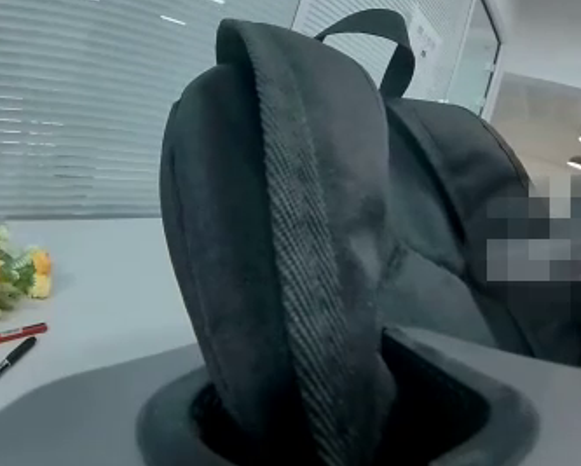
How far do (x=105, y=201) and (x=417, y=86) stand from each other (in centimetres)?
129.1

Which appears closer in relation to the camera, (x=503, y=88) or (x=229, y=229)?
(x=229, y=229)

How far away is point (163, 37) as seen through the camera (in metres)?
0.47

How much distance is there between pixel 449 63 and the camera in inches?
43.41

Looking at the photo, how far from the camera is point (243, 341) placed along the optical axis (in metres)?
0.07

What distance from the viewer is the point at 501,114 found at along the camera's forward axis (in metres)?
1.86

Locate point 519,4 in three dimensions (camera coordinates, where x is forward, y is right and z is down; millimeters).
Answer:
(1309, 2046, -2101)

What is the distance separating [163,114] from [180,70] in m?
0.11

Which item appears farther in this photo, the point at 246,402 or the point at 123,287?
the point at 123,287

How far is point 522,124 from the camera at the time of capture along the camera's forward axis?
1761mm

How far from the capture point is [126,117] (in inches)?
20.50

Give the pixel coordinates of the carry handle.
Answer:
(365,27)

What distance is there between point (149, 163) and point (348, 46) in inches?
28.37

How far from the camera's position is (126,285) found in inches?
16.47

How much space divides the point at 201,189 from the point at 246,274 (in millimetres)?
29

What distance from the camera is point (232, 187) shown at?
7.6 cm

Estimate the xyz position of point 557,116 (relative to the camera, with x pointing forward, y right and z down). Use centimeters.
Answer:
(150.6, 241.2, -102.7)

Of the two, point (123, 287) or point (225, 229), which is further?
point (123, 287)
